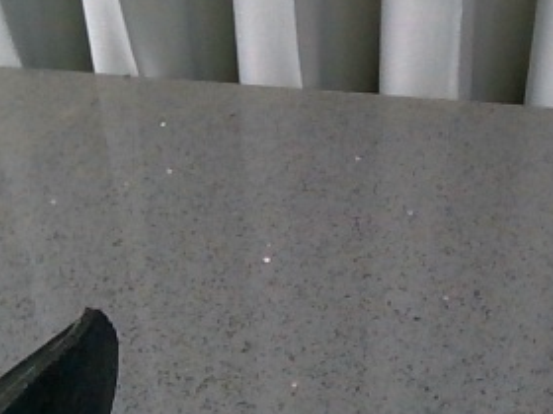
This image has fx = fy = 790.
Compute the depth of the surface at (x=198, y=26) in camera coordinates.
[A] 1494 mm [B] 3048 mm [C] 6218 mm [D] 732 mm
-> D
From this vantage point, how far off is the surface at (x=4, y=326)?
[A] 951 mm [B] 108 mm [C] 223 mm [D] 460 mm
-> D
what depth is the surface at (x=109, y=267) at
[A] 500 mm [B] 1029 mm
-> A
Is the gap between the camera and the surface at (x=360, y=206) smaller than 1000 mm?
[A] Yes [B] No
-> A
